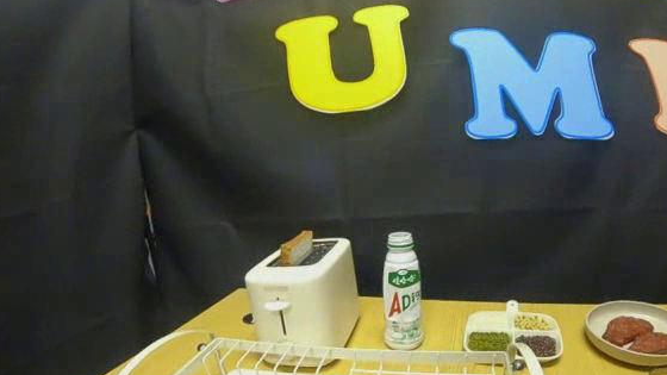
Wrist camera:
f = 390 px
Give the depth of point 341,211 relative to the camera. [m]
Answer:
0.88 metres.
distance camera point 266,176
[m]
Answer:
0.92 metres.
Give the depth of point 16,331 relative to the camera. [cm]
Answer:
57 centimetres.
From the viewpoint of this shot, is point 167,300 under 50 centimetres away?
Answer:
No.
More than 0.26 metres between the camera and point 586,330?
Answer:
Yes.
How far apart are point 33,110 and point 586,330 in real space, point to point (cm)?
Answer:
118 centimetres.
